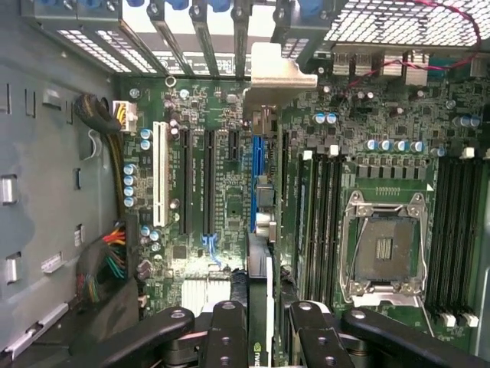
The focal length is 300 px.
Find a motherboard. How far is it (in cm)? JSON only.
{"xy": [375, 169], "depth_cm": 25.5}
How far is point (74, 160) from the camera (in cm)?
19.7
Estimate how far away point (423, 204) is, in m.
0.27
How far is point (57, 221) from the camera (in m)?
0.18
